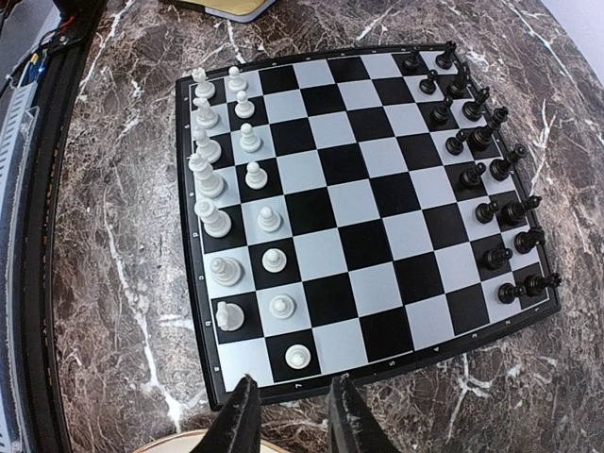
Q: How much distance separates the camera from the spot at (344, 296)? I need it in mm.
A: around 209 millimetres
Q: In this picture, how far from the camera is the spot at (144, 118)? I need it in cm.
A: around 27.6 centimetres
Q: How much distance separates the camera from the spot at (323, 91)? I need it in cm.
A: around 25.8 centimetres
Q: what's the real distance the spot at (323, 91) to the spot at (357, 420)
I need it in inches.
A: around 9.9 inches
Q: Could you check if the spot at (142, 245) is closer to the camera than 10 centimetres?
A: no
